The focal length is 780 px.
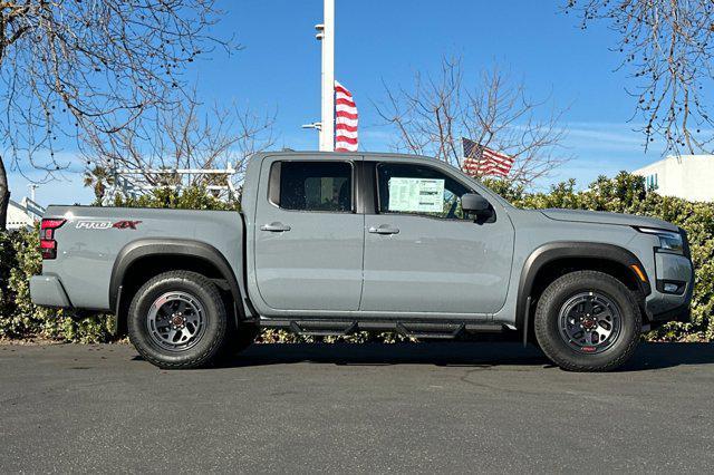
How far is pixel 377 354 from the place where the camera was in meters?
8.10

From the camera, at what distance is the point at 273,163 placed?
23.8 ft

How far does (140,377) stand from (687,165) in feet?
98.8

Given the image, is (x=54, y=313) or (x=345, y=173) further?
(x=54, y=313)

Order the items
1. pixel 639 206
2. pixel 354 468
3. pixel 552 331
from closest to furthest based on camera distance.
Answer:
pixel 354 468 → pixel 552 331 → pixel 639 206

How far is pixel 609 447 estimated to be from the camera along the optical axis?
445cm

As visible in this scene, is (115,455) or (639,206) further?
(639,206)

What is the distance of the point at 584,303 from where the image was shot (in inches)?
269

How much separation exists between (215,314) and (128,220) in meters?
1.16

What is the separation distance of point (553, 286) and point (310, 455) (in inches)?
131

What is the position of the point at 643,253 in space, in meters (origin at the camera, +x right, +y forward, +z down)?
(2.49, 6.81, 0.14)

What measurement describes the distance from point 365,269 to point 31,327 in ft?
15.9

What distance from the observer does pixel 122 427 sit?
192 inches

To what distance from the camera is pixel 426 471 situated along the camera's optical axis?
158 inches

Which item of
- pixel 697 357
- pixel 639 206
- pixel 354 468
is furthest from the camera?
pixel 639 206

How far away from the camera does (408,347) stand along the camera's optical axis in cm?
866

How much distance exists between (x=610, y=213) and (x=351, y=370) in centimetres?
275

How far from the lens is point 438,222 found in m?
6.90

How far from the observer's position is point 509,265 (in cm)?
683

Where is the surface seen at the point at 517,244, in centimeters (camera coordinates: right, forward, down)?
(140, 685, 6)

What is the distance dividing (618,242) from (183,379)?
12.8 ft

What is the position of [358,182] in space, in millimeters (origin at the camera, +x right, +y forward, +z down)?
(15, 7102, -501)

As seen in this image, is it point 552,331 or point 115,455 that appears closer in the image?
point 115,455
